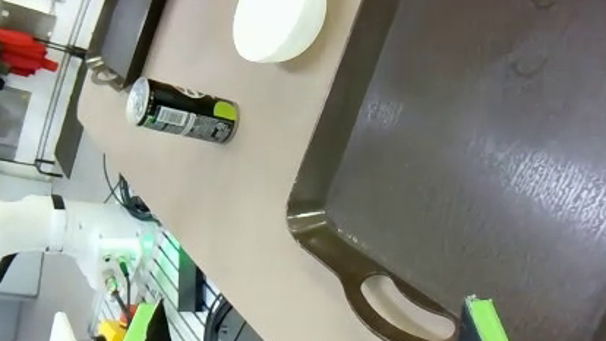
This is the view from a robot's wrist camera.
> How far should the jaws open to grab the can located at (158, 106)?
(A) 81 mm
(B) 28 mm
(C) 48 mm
C
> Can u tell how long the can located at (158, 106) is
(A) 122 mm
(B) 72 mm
A
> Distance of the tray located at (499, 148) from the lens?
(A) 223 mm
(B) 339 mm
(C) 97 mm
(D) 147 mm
B
